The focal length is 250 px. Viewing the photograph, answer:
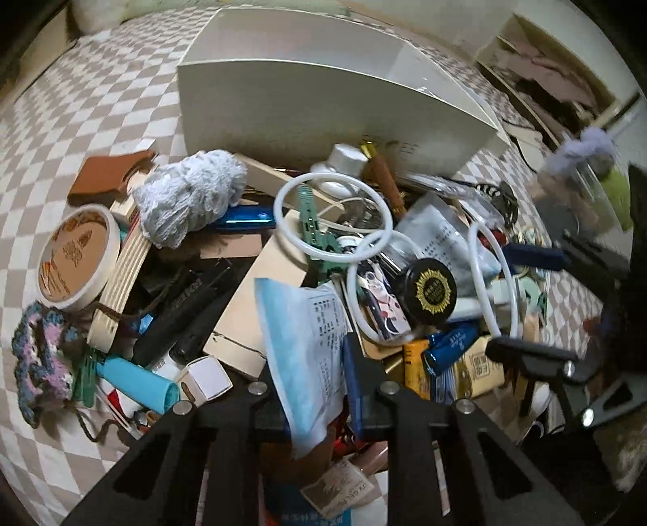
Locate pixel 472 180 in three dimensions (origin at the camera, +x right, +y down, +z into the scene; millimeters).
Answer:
(216, -132, 283)

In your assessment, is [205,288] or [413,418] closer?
[413,418]

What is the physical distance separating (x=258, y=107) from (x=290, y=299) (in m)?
0.14

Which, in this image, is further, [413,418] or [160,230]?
[160,230]

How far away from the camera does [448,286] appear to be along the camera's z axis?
0.487 feet

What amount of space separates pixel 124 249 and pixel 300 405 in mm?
137

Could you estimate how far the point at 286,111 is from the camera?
0.478 feet

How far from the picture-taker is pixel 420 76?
0.23 meters

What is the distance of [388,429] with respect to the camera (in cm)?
6.2

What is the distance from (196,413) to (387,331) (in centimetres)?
11.0

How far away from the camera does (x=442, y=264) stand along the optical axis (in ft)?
0.49

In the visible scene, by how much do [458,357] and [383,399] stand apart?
0.12 m

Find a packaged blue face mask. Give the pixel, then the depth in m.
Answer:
(299,348), 0.077 m

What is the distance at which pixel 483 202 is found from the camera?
0.23m

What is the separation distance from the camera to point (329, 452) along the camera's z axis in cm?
11.1

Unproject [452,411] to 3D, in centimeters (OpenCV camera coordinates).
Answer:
(4.2, 4.4, 6.1)

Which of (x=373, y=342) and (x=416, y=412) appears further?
(x=373, y=342)

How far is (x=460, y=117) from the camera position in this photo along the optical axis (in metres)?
0.14
